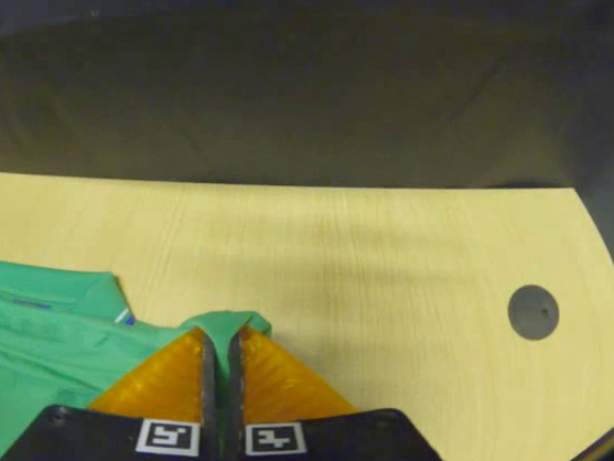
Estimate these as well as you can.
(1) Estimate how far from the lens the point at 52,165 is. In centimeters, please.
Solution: 25.2
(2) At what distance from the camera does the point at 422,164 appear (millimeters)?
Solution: 272
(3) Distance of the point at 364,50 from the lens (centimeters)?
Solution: 16.3
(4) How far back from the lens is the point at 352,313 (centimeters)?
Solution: 22.8
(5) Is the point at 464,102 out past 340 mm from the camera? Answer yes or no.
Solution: No.
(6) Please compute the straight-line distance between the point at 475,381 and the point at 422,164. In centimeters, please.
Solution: 19.0
